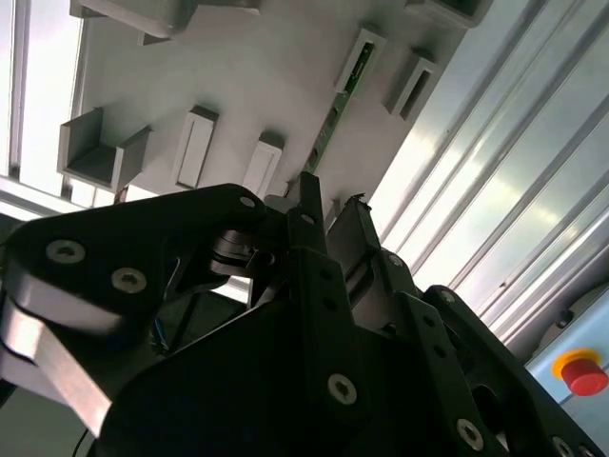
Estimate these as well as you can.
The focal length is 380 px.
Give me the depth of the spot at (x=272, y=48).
225 mm.
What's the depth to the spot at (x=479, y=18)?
181 mm.
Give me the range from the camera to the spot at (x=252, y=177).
258 mm.
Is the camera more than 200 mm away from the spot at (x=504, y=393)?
No.
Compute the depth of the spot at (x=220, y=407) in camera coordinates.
60 mm.
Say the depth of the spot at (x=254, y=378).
67 mm.
